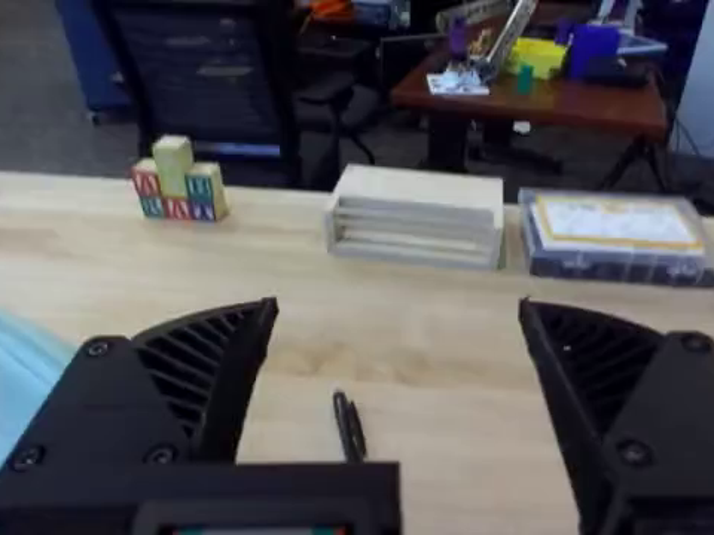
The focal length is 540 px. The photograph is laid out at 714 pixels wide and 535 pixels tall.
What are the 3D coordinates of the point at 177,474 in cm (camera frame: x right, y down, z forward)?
(-3.2, 3.7, 10.1)

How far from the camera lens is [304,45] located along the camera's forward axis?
1.866 m

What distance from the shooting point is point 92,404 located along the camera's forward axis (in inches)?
4.93

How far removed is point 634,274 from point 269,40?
3.533 feet

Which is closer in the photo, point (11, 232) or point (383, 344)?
point (383, 344)

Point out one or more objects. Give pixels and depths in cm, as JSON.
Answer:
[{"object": "black pen", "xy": [350, 427], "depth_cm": 39.8}, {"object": "desk", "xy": [432, 320], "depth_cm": 50.1}]

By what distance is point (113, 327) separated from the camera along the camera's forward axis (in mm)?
501

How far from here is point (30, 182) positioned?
741 millimetres

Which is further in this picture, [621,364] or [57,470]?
[621,364]

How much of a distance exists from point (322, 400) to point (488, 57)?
50.64 inches

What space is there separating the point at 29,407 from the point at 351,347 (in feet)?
0.772

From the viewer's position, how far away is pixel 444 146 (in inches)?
61.75

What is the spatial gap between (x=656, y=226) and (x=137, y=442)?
22.85 inches

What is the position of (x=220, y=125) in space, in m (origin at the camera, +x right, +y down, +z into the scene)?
(-0.365, -0.384, 1.489)

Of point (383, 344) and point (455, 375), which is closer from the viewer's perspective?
point (455, 375)

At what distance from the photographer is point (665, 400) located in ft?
0.379

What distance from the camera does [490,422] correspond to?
0.405 m

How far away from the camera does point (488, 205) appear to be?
1.860 feet
